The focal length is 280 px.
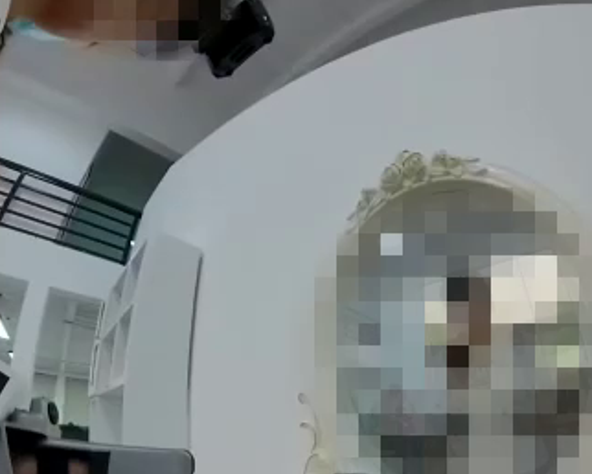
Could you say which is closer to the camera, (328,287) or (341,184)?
(328,287)

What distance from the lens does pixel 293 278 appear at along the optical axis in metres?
0.741

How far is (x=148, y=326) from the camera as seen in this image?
1012 millimetres

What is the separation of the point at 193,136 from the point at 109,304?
4.196m

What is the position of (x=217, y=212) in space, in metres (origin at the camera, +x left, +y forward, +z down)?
(0.380, 1.417, -0.129)

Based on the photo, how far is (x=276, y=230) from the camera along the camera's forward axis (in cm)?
91.3

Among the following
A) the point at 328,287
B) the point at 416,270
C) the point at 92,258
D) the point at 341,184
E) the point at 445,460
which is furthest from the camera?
the point at 92,258

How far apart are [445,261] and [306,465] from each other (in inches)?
19.10

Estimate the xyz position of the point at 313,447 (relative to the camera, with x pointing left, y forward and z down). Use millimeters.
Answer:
(-21, 427, 395)

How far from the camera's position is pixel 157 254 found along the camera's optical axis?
120.3 cm

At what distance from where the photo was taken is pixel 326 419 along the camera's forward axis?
1.406ft

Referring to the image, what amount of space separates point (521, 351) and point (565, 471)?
0.580ft

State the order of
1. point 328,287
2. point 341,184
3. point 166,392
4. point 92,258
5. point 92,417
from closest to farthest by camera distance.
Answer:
1. point 328,287
2. point 341,184
3. point 166,392
4. point 92,417
5. point 92,258

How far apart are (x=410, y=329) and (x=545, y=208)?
0.298 m

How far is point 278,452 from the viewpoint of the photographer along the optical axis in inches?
20.38

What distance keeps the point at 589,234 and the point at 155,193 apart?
155.26 inches

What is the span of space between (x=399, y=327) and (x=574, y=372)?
0.948ft

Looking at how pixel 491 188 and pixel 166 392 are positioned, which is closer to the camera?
pixel 491 188

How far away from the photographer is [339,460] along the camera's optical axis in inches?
14.57

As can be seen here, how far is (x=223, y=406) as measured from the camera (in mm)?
755

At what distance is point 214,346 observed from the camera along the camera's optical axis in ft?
3.054

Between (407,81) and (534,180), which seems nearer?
(534,180)

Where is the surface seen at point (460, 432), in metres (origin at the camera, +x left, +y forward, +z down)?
(-0.227, 0.273, 0.259)
